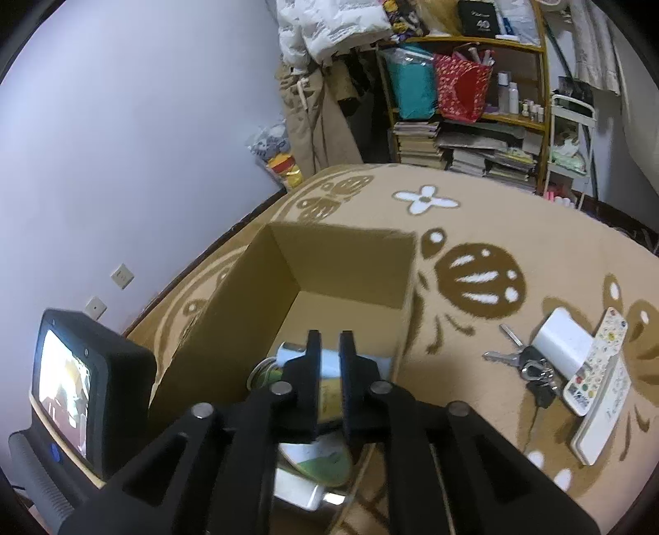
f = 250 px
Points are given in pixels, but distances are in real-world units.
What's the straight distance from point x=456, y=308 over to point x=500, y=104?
About 0.991 m
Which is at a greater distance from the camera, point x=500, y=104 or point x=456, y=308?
Point x=500, y=104
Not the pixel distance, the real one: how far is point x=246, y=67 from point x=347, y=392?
About 1.390 m
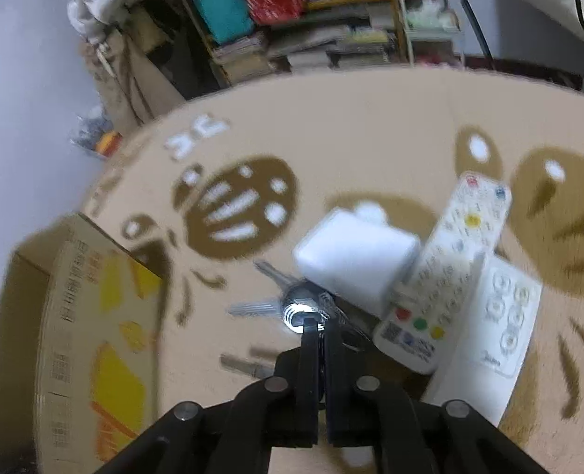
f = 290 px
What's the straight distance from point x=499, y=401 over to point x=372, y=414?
About 0.106 m
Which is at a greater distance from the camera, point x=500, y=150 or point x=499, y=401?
Point x=500, y=150
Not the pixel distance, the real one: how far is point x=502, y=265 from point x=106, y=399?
About 0.263 m
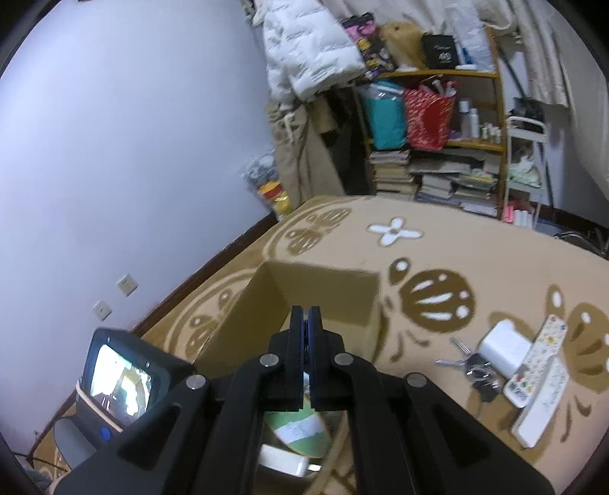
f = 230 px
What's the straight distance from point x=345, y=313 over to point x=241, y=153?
About 1.165 m
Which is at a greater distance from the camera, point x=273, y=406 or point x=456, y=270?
Point x=456, y=270
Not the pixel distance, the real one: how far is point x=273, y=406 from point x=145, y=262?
About 1.191 m
